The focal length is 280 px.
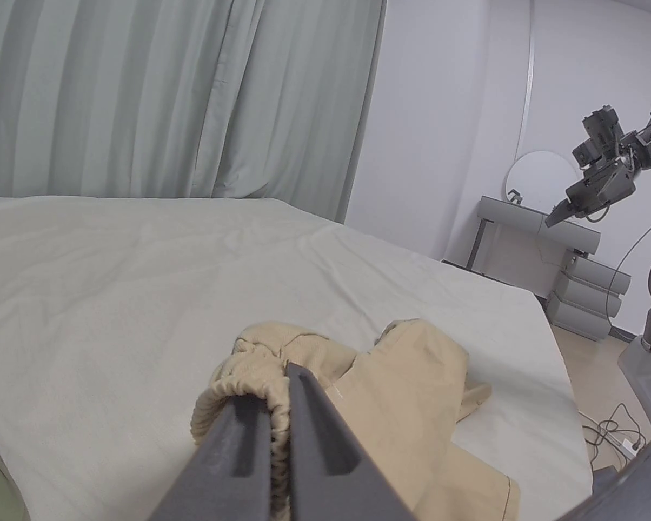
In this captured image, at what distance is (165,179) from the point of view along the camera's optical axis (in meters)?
1.09

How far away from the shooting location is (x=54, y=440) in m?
0.15

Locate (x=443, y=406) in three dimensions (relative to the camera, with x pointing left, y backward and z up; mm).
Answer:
(-116, -253, -140)

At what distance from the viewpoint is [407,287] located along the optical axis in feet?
2.52

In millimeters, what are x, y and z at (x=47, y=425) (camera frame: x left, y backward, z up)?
(241, -161, -166)

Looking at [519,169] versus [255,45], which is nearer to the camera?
[255,45]

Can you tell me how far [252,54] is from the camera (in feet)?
3.68

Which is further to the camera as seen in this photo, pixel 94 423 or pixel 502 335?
pixel 502 335

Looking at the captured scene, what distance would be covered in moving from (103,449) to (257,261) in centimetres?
53.6

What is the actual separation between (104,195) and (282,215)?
30.55 inches

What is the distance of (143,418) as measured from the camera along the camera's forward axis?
0.22 meters

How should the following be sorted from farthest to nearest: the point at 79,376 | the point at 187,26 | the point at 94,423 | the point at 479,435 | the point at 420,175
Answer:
the point at 420,175 > the point at 187,26 > the point at 479,435 > the point at 79,376 > the point at 94,423

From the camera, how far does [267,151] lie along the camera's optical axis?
4.732ft

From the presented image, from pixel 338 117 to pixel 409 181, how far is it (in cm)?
71.3

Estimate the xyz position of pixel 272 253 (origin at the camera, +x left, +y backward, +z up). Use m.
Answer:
(0.146, -0.767, 0.019)

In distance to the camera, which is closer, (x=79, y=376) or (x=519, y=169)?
(x=79, y=376)

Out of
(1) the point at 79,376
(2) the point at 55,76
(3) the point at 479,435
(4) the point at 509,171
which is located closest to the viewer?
(1) the point at 79,376

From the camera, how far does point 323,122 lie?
67.65 inches

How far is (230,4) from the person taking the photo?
2.939ft

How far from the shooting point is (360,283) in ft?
2.37

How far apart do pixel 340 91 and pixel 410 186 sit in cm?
86.5

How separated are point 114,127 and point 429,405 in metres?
1.21

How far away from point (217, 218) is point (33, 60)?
862mm
